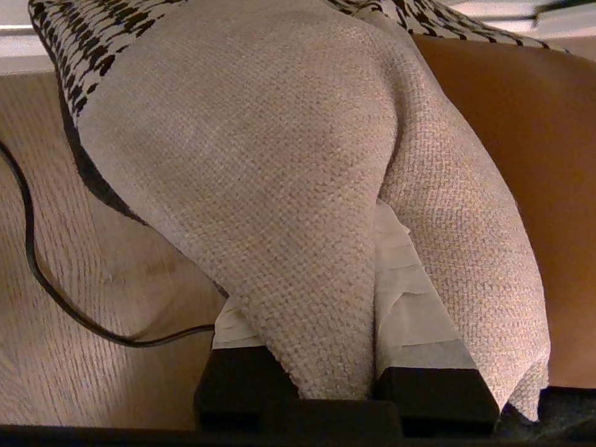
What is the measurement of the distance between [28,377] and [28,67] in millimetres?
372

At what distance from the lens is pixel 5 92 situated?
1.375 ft

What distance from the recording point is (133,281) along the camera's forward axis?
0.55m

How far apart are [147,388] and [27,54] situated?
0.46 meters

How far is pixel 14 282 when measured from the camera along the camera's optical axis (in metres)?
0.47

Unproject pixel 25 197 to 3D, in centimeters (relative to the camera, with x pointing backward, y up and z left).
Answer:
(-46.0, 3.1, 32.1)

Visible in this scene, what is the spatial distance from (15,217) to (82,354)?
19.9 centimetres

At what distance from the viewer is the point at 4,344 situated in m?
0.47

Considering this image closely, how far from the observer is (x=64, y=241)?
490 mm

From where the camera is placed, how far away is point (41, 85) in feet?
1.43

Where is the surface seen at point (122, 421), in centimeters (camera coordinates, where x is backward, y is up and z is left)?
(-56.6, -28.6, 25.4)

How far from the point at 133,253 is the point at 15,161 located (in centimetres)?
17.4

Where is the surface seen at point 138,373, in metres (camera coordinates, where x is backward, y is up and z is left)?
(-0.573, -0.218, 0.233)

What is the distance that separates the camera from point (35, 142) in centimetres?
45.0

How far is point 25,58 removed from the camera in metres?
0.39

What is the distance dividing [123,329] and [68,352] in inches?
2.82

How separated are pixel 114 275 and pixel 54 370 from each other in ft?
0.47

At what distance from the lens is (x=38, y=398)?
505 millimetres
